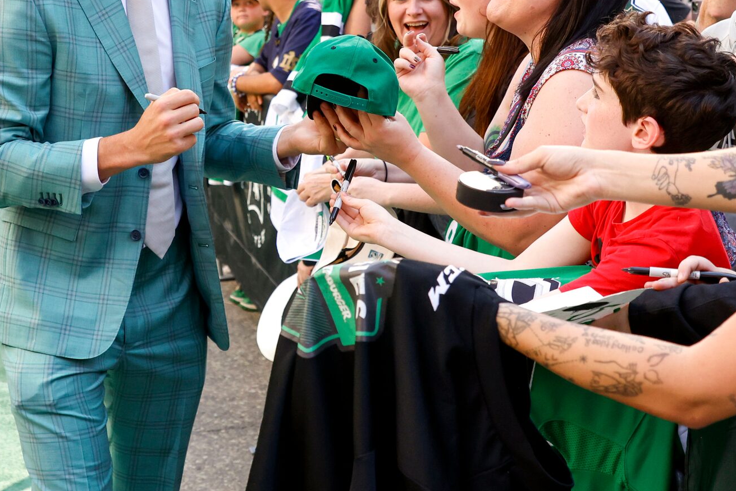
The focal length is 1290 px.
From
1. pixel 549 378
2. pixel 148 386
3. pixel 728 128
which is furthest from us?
pixel 148 386

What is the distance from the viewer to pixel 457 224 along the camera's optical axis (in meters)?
3.53

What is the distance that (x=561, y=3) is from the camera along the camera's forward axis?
3.44 m

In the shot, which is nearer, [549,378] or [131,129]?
[549,378]

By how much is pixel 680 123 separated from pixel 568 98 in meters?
0.58

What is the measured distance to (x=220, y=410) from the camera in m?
5.69

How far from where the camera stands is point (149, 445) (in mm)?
3171

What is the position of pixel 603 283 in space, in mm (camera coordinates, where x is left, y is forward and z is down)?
(-439, 2406, 72)

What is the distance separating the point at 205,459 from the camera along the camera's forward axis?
5.12 meters

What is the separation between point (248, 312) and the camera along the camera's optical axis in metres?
7.24

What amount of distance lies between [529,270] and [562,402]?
61cm

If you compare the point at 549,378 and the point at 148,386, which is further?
the point at 148,386

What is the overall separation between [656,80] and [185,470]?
317 centimetres

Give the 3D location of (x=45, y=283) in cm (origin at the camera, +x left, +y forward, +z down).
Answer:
(72, 291, 9)

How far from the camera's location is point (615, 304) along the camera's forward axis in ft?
7.00

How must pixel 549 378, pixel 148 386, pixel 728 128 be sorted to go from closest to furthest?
1. pixel 549 378
2. pixel 728 128
3. pixel 148 386

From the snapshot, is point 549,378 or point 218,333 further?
point 218,333

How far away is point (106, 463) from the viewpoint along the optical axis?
2.95 m

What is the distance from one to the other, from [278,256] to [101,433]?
2.83 meters

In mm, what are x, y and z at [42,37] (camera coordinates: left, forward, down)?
(710, 2836, -455)

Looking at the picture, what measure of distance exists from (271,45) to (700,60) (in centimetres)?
485

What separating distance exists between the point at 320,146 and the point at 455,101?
4.44 feet

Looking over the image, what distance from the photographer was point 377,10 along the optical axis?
204 inches
